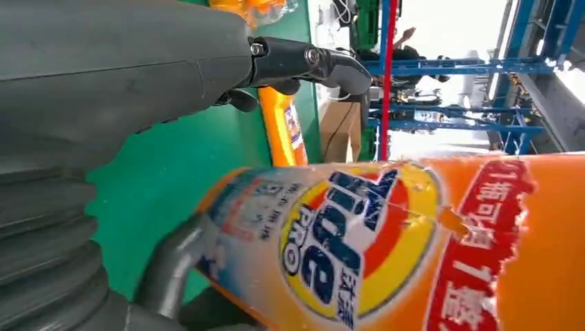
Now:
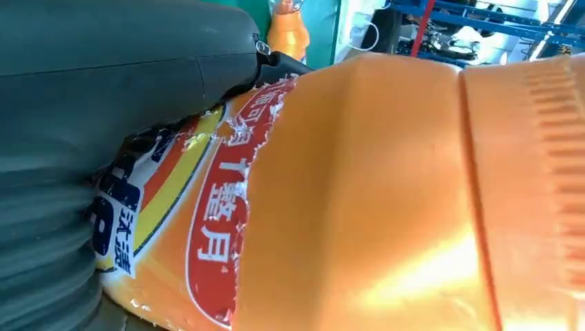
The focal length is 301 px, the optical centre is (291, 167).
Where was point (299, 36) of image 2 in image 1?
[282, 101]
